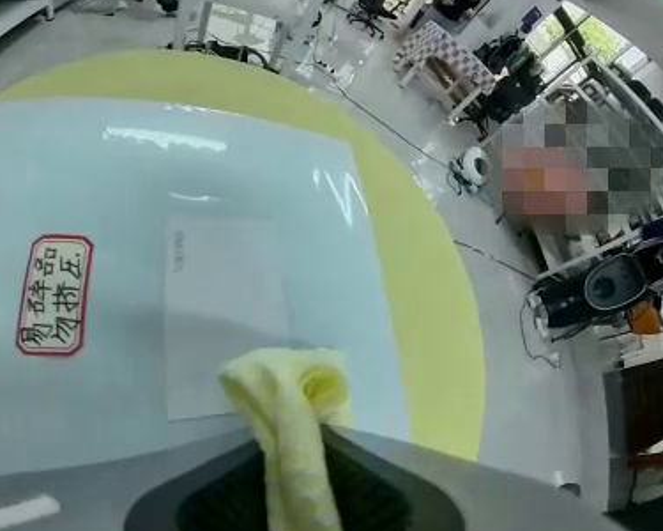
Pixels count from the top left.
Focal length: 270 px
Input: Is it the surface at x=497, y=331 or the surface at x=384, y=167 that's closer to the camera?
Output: surface at x=384, y=167
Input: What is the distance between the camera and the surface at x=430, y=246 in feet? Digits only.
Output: 1.0
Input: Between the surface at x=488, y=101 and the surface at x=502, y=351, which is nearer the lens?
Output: surface at x=502, y=351
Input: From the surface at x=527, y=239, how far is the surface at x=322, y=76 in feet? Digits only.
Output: 8.7
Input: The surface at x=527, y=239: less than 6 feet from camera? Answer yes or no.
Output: No.
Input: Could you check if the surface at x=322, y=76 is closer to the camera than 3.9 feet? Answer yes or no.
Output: No.
